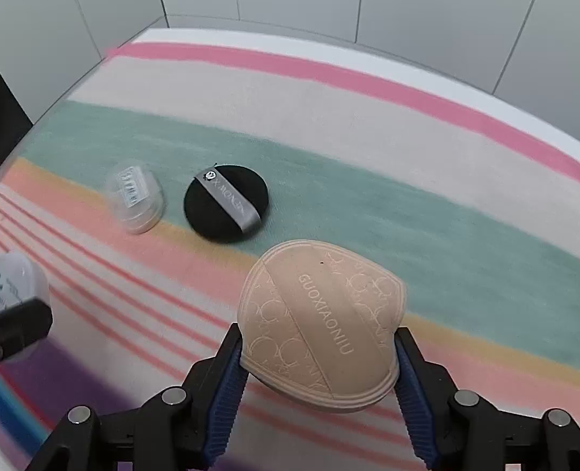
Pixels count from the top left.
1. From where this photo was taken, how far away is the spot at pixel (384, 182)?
roughly 21.2 centimeters
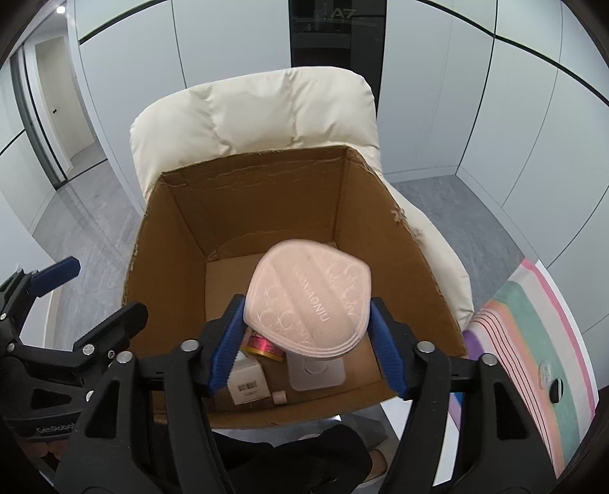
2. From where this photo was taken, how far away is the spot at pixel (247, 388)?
roughly 25.3 centimeters
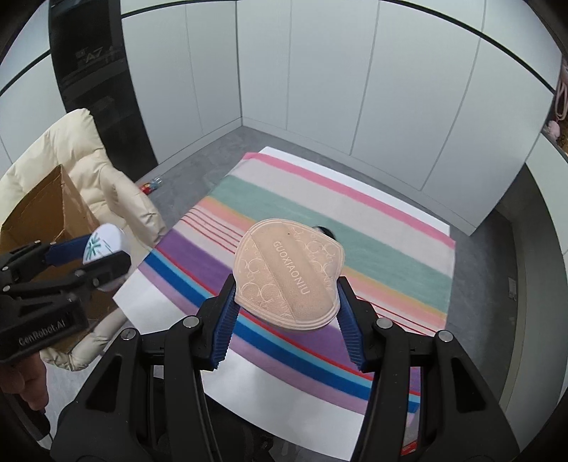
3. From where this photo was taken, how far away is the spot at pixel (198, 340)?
roughly 6.9 centimeters
